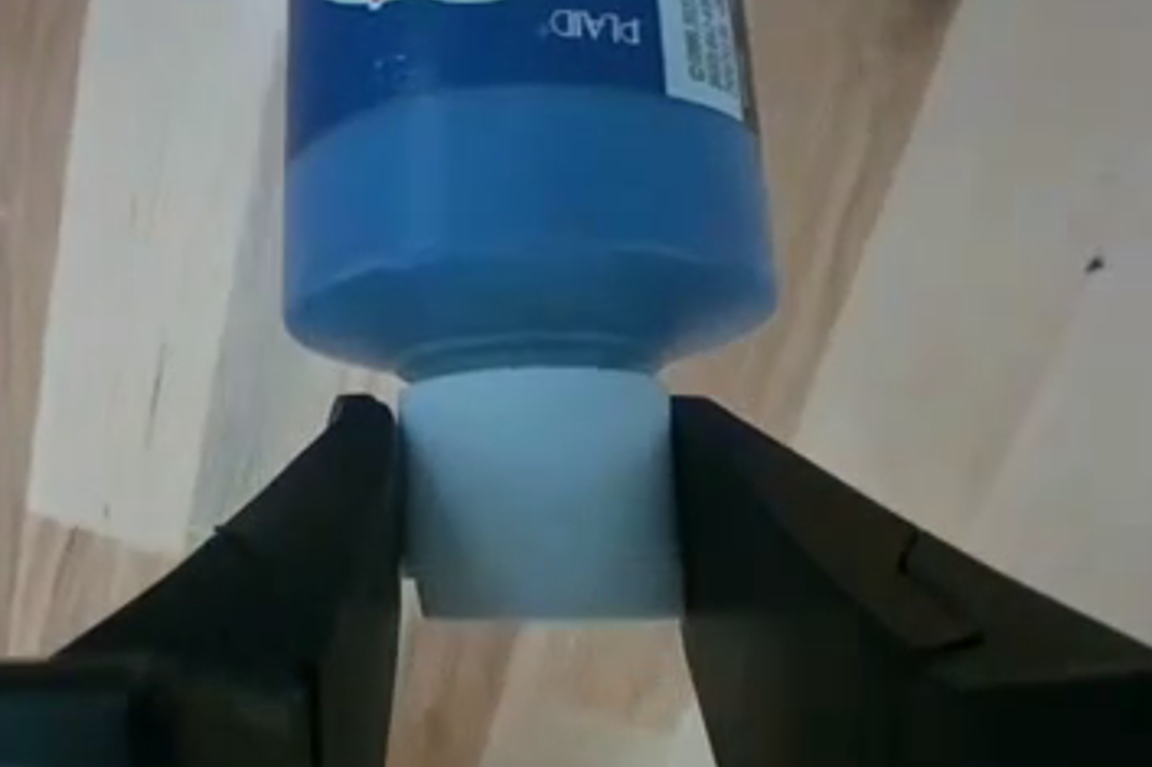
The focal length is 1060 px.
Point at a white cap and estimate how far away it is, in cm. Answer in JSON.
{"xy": [540, 445], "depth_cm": 8.8}
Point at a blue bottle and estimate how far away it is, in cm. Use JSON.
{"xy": [530, 252], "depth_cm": 8.2}
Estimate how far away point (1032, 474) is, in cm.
22.3
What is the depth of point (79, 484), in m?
0.26
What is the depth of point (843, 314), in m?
0.22
